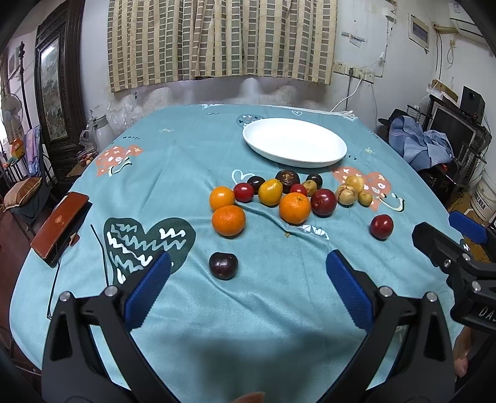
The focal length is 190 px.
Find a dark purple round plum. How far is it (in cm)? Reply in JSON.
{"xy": [223, 265], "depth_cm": 19.5}
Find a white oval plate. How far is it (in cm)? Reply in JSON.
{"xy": [288, 142], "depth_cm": 46.5}
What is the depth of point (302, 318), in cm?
16.2
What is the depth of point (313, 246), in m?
0.24
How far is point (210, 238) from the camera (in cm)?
24.4
